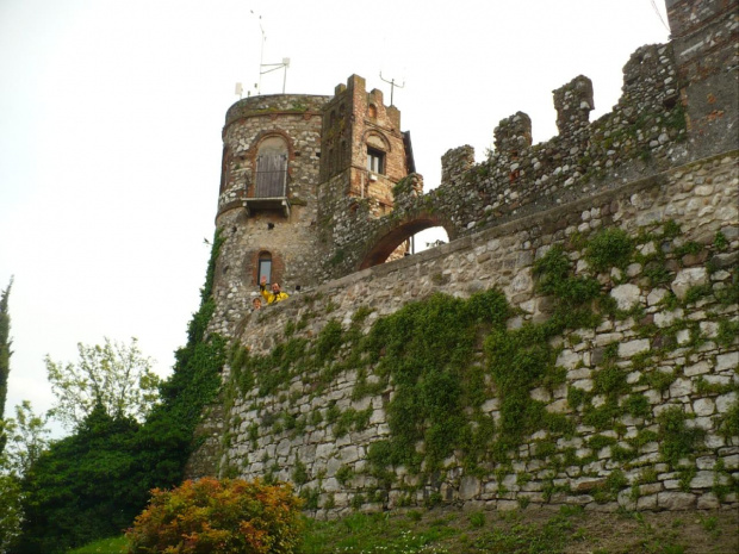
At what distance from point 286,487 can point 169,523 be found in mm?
1603

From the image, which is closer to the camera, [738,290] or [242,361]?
[738,290]

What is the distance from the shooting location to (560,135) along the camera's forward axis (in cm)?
1493

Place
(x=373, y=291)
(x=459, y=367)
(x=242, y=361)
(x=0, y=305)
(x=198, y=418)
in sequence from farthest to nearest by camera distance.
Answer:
(x=0, y=305) → (x=198, y=418) → (x=242, y=361) → (x=373, y=291) → (x=459, y=367)

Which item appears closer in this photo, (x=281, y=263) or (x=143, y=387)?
(x=281, y=263)

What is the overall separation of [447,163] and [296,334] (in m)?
7.01

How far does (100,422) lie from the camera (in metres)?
22.5

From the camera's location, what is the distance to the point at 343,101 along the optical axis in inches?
961

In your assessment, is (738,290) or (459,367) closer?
(738,290)

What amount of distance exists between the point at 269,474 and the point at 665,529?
6.79 metres

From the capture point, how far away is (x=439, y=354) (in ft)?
32.4

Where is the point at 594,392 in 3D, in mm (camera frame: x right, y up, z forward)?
(2460, -1266, 8125)

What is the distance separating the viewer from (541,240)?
9.41 metres

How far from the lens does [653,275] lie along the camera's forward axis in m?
8.05

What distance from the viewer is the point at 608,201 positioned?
8.91 m

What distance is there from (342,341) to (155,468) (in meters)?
11.4

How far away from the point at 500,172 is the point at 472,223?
49.2 inches

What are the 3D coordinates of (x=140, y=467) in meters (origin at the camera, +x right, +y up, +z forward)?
(-6.41, -5.33, 20.73)

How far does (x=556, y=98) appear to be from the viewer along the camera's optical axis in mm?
15359

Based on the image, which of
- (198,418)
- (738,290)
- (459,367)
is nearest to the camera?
(738,290)

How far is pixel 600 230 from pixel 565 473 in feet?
9.40

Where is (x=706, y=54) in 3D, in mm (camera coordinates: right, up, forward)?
(5723, 3788, 12609)

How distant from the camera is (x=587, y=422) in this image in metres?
8.05
